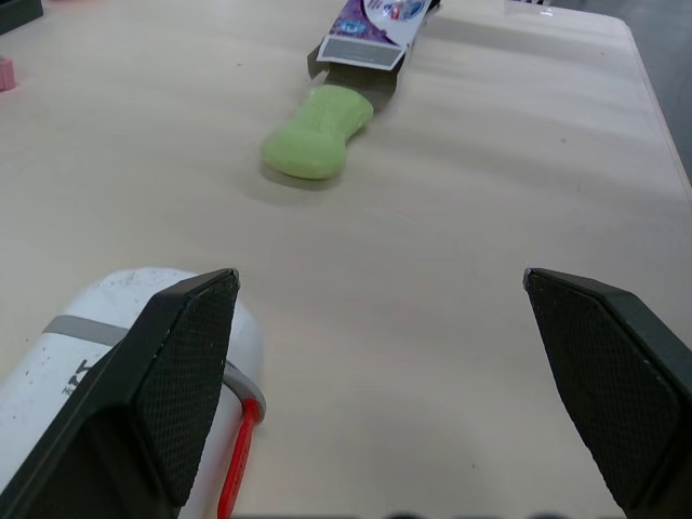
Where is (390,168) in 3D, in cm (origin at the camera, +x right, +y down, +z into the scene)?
(2.7, -5.8, 27.0)

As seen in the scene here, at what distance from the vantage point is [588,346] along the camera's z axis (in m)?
0.078

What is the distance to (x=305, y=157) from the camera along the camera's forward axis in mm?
236

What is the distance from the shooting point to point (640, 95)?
0.382m

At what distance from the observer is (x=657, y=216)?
0.256 meters

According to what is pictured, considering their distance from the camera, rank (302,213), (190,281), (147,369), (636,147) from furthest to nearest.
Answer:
(636,147) > (302,213) > (190,281) > (147,369)

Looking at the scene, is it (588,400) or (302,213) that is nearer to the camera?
(588,400)

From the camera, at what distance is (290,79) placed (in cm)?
34.3

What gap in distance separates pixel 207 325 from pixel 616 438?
0.075 meters

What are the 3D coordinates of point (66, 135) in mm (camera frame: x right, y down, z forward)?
(-181, -80, 270)

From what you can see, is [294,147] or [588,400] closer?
[588,400]

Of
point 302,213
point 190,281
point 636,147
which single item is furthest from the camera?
point 636,147

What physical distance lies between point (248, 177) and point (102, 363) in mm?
198

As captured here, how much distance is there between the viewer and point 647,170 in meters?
0.296

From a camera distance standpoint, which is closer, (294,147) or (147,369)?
(147,369)

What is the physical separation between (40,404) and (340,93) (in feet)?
0.767

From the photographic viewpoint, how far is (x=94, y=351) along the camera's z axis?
0.121m

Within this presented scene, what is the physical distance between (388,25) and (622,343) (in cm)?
33.7

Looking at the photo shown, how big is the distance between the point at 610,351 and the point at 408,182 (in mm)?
199

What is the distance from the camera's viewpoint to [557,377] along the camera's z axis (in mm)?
89

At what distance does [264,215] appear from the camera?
0.227 m

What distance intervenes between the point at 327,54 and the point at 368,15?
0.065 m

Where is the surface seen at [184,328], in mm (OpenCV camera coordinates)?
(-27, 11, 70)
